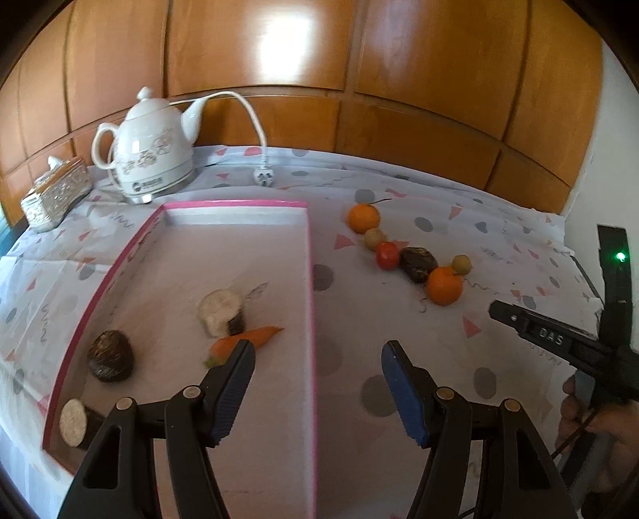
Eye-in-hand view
Input: Which is nearest the camera out of the spot at (499, 279) and the spot at (513, 361)? Tell me briefly.
Output: Closer: the spot at (513, 361)
Input: Camera-wise, the spot at (109, 252) or the spot at (502, 287), which is closer? Tell me briefly.
Output: The spot at (109, 252), it seems.
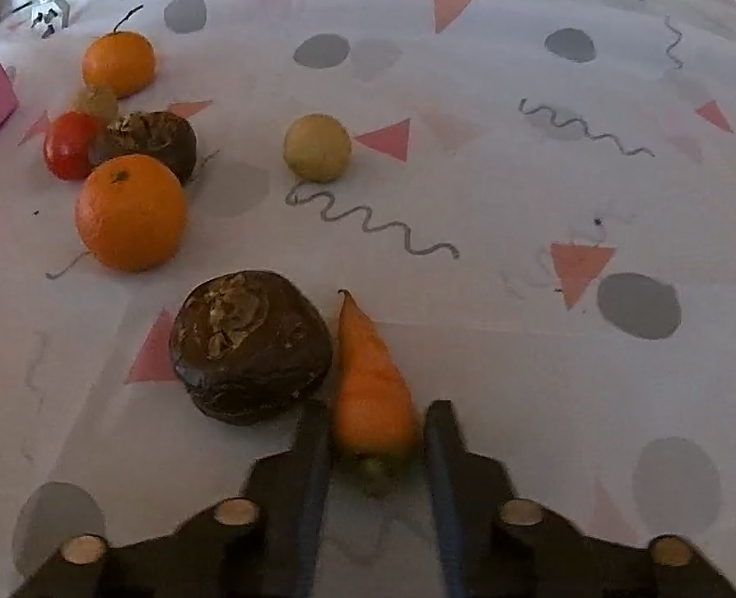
Input: Which is nearest the camera out of the spot at (519, 161) and the spot at (304, 391)? Tell me briefly.
Output: Closer: the spot at (304, 391)
Input: Camera-wise, the spot at (695, 215) or the spot at (90, 523), which is closer? Tell me briefly.
Output: The spot at (90, 523), it seems.
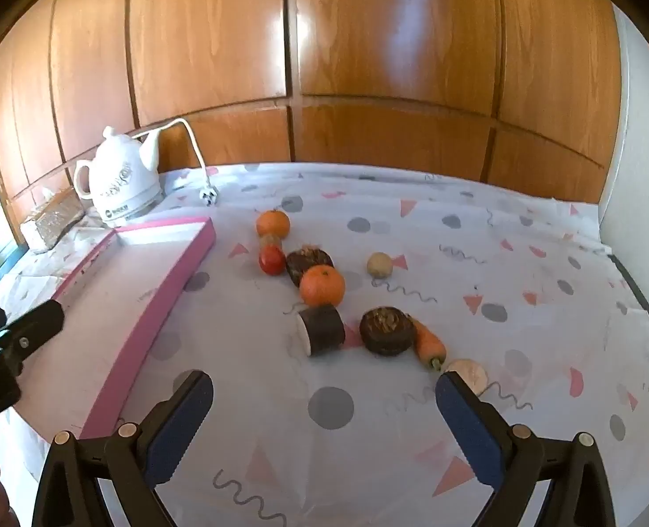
Input: Which is nearest the camera out of the spot at (471, 412) and the spot at (336, 255)? Tell me briefly.
Output: Closer: the spot at (471, 412)
Input: Camera-wise, the spot at (328, 483) or the spot at (323, 241), which is closer? Tell me briefly.
Output: The spot at (328, 483), it seems.
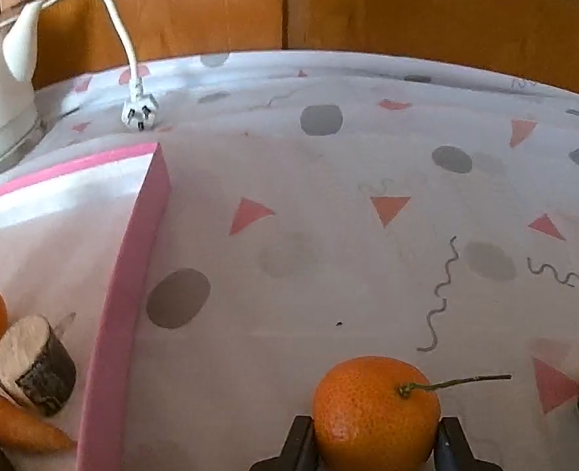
Input: Which is nearest the camera out of the spot at (319, 354) and the spot at (220, 207)? Tell me briefly.
Output: Closer: the spot at (319, 354)
Input: Camera-wise, the spot at (459, 6) or the spot at (376, 307), which is closer? Tell me briefly.
Output: The spot at (376, 307), it seems.
